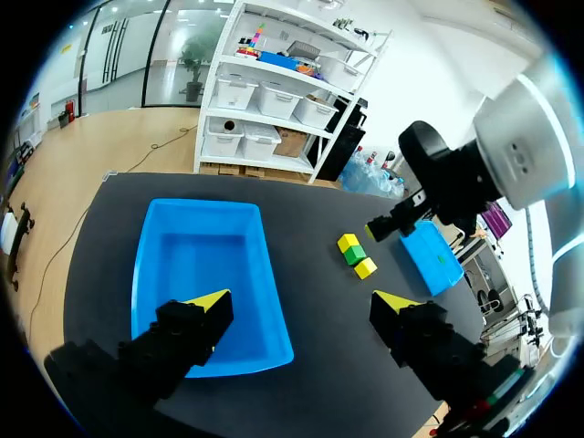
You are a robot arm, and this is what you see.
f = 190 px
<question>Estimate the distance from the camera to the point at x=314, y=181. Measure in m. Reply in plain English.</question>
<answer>About 1.986 meters.</answer>
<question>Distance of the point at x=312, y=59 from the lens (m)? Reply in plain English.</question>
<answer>Roughly 1.154 meters from the viewpoint.</answer>
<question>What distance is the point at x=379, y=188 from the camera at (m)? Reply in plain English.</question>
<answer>It's 1.756 meters away.</answer>
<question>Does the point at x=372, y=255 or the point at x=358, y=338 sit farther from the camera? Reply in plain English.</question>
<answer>The point at x=372, y=255 is further away.</answer>
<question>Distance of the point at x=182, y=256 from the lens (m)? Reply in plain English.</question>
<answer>Maybe 0.256 meters.</answer>
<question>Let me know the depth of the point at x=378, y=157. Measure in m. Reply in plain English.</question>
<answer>Maybe 2.394 meters.</answer>
